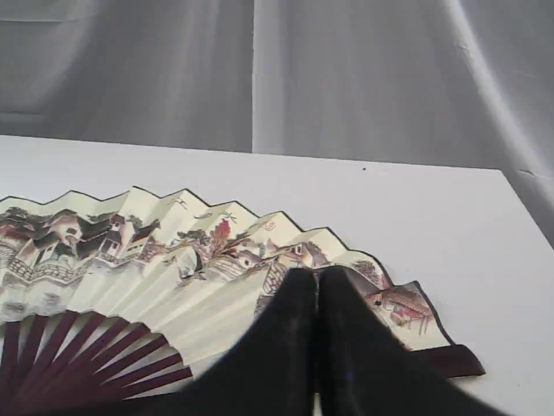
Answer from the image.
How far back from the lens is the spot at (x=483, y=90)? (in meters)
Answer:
Its depth is about 1.337m.
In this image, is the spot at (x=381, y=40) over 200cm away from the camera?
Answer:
no
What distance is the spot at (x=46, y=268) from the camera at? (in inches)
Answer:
Its depth is about 18.3in.
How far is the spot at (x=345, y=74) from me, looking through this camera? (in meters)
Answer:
The camera is 1.359m from the spot at (x=345, y=74).
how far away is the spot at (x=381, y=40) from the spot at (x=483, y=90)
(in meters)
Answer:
Approximately 0.303m.
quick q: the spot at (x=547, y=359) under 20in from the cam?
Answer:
yes
